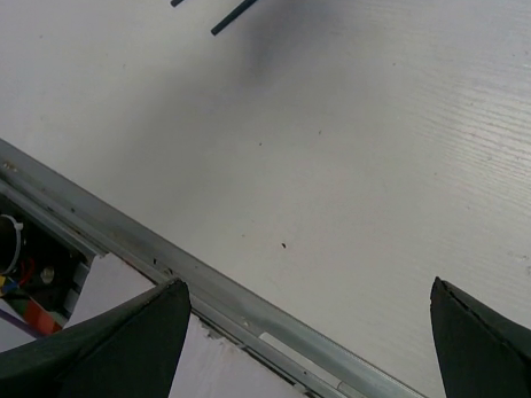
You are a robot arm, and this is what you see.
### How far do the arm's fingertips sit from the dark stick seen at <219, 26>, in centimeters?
33.3 cm.

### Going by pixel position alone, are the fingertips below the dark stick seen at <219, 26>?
Yes.

